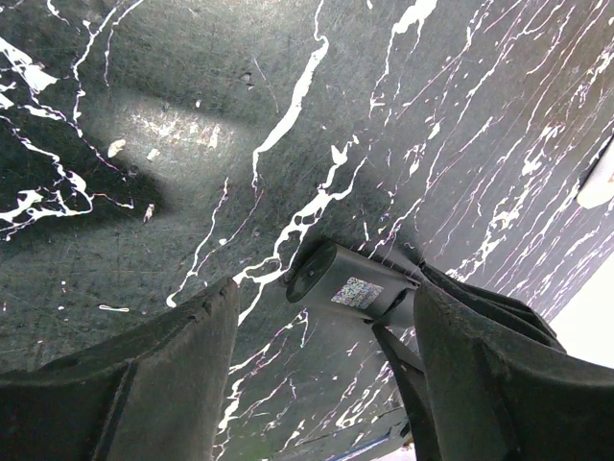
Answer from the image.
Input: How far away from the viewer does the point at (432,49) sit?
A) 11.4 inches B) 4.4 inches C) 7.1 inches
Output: C
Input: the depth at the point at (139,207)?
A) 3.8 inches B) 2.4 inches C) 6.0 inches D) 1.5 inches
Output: C
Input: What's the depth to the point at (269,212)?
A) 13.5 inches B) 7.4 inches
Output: B
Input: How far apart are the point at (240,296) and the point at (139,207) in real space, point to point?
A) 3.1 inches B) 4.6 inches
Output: A
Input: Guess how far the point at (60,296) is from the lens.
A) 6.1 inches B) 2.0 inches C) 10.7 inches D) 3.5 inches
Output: A
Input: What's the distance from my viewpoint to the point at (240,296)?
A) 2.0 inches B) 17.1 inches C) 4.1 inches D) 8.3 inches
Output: D
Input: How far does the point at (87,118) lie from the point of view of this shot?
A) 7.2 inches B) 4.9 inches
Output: B
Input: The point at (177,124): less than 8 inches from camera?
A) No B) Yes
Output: B
